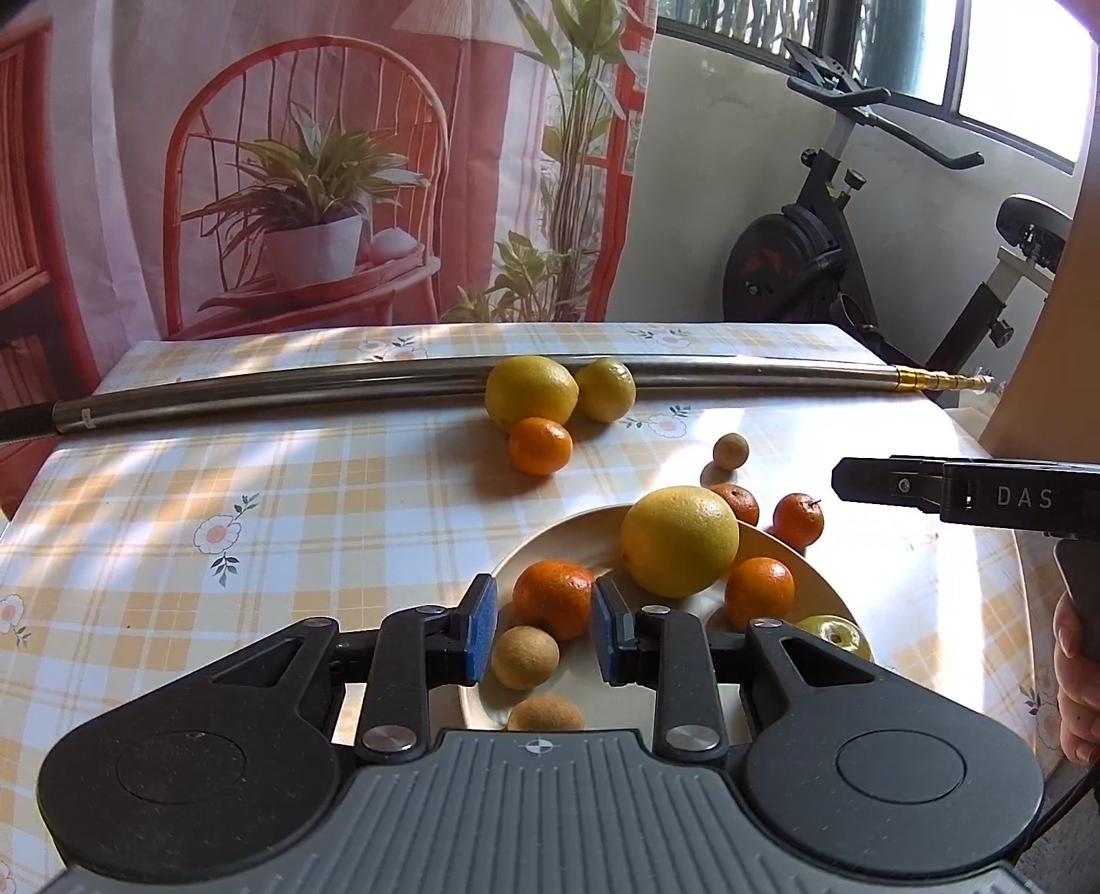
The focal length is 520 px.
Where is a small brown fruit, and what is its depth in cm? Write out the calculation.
Location: (524, 653)
Opposite edges: (493, 672), (555, 641)
Apparent span = √((555 - 493)² + (672 - 641)²) = 69 px
Physical span ≈ 2.8 cm
Distance = focal length · physical span / apparent span = 520 · 2.8 / 69 = 21.1 cm
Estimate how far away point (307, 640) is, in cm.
8.7
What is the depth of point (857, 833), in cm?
3.7
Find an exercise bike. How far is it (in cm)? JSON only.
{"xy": [792, 268], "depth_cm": 114.9}
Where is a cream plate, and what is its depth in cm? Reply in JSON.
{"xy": [586, 538], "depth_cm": 26.5}
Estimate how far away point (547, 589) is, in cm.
21.6
